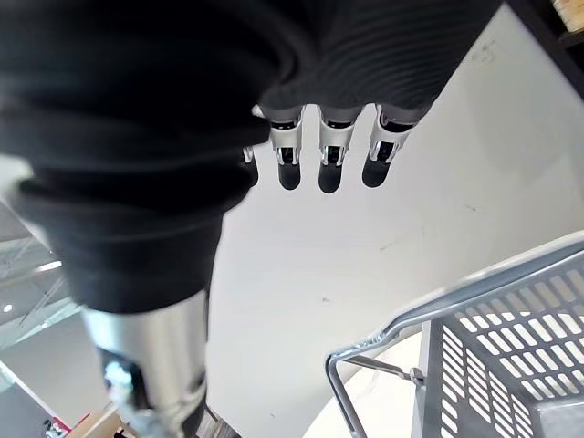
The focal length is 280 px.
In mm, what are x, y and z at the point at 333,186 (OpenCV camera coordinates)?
(36, -32, 201)

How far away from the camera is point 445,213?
2.003 ft

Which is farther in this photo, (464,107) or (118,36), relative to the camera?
(464,107)

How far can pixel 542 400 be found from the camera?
0.311 meters

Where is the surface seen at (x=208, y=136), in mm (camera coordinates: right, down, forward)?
(-15, -19, 55)

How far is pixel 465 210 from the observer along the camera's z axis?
23.82 inches

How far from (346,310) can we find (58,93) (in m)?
0.711

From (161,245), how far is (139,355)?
32 millimetres

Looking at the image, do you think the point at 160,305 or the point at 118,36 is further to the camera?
the point at 160,305

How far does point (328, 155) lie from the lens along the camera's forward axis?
0.578 feet

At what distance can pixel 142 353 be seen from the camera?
7.0 centimetres

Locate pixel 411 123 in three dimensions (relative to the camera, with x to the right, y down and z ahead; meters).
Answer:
(0.058, -0.049, 0.126)

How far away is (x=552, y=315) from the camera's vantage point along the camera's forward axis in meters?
0.280

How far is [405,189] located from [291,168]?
0.498 meters

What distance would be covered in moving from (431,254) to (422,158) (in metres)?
0.219

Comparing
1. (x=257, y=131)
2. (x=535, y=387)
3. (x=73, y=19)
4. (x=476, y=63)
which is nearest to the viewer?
(x=73, y=19)

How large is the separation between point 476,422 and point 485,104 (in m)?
0.571

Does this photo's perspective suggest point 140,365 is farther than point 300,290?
No

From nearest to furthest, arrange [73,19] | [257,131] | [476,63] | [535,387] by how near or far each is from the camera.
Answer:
[73,19]
[257,131]
[535,387]
[476,63]

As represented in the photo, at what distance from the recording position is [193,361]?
8.0cm

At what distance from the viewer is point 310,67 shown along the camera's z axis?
0.066m

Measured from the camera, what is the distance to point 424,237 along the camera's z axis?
0.629m

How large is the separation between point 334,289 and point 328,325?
0.100m
